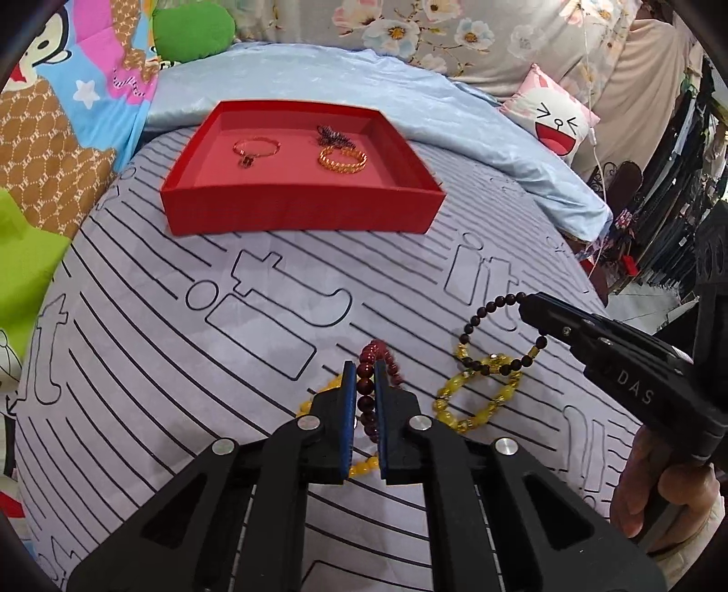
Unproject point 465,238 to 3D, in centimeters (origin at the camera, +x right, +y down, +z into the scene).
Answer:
(10.9, -6.2, 28.3)

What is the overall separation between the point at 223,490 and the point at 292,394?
0.108 metres

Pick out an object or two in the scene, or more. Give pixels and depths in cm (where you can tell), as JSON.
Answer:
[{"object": "striped grey bedsheet", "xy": [182, 364], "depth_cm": 14.5}, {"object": "yellow bead bracelet", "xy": [362, 467]}, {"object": "gold chain bracelet", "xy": [342, 158]}, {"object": "red tray", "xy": [300, 214], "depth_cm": 21.6}, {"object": "blue quilt", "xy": [455, 123], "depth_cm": 48.5}, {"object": "yellow crystal bracelet", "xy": [473, 403]}]

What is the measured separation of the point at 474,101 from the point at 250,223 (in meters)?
1.023

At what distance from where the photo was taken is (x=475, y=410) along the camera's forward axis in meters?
0.176

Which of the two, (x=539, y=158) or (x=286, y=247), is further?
(x=539, y=158)

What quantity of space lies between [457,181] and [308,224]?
0.254 metres

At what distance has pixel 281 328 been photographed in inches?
6.99

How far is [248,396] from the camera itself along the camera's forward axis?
14.8 centimetres

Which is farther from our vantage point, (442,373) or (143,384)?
(442,373)

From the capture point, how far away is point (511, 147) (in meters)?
0.511

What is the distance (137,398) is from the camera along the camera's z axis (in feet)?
0.400

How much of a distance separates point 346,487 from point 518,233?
34.9 cm

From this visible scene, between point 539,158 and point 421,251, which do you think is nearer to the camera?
point 421,251

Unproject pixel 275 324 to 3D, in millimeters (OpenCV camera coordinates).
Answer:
(-58, 19, 179)

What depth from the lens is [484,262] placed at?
0.889ft

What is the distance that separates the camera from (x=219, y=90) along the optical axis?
332 millimetres

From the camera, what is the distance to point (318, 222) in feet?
0.746
